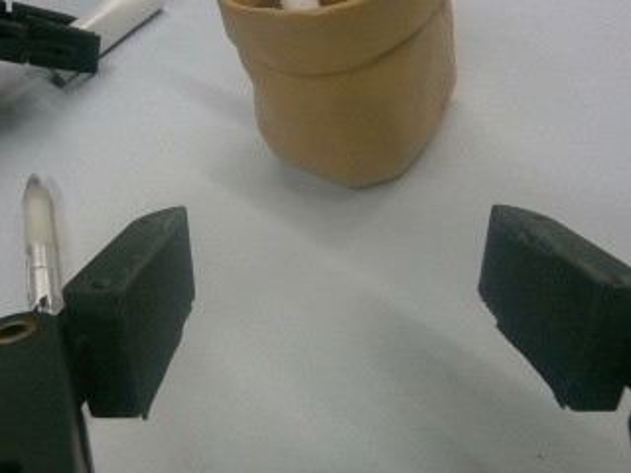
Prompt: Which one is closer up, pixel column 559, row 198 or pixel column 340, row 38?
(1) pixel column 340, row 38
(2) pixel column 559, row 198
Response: (1)

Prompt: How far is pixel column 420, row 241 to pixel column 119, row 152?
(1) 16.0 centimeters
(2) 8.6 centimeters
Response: (1)

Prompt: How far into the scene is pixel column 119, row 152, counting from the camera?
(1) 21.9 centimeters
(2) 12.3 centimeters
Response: (1)

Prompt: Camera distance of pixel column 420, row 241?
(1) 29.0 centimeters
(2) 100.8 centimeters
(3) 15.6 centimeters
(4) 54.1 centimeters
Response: (3)

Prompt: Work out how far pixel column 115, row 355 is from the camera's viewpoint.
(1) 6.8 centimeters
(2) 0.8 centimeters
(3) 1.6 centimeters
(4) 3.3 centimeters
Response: (1)

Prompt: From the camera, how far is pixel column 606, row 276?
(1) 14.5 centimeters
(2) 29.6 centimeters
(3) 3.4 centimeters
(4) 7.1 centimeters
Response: (4)

